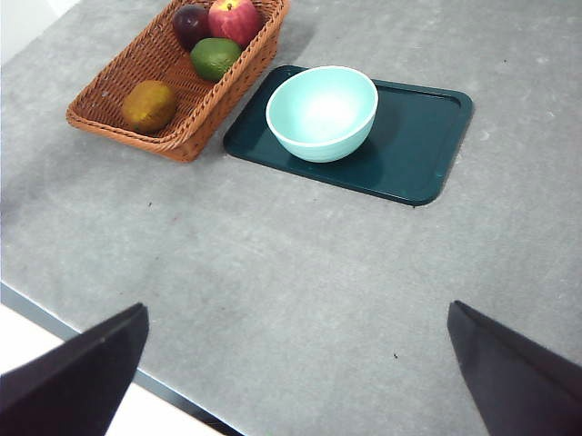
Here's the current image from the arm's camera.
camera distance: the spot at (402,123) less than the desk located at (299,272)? no
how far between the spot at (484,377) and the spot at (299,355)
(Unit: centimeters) 27.0 cm
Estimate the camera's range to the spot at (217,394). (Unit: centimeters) 35.1 cm
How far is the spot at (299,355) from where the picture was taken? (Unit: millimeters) 356 mm
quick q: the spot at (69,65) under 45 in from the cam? yes
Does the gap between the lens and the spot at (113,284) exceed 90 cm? no
